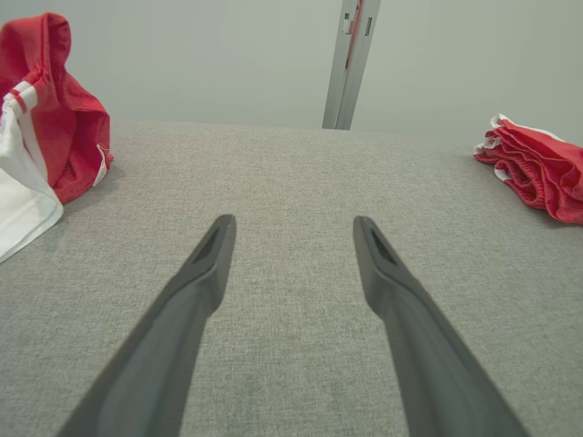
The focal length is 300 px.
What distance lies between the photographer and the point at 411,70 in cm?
68.4

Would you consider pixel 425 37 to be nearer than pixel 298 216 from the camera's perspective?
No

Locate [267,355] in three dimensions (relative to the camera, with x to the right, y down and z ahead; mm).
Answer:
(-14, 78, 171)

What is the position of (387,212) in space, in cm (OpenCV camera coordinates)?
(8.9, -0.5, 27.4)

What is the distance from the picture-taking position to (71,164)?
0.832 ft

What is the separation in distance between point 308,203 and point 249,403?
0.545 feet

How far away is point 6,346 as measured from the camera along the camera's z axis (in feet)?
0.515

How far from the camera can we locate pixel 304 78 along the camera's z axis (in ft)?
2.205

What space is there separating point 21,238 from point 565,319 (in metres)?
0.396

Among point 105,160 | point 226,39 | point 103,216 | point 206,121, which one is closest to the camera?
point 103,216

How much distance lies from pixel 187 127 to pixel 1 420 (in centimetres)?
34.4

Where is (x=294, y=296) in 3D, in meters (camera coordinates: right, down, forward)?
(0.002, 0.052, 0.200)

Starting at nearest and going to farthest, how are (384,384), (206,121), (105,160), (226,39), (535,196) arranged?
1. (384,384)
2. (105,160)
3. (535,196)
4. (226,39)
5. (206,121)

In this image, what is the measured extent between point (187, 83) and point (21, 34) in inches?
20.21

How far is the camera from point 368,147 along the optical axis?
15.45 inches

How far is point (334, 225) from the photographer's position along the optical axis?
0.835 ft

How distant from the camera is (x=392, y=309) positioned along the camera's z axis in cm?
7.6

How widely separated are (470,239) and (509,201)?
10.0 centimetres

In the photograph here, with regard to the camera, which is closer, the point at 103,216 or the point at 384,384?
the point at 384,384

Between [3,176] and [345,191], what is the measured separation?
0.281 metres

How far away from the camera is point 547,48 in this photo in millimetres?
678

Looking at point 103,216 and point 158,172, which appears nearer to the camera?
point 103,216

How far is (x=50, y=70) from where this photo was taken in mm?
187
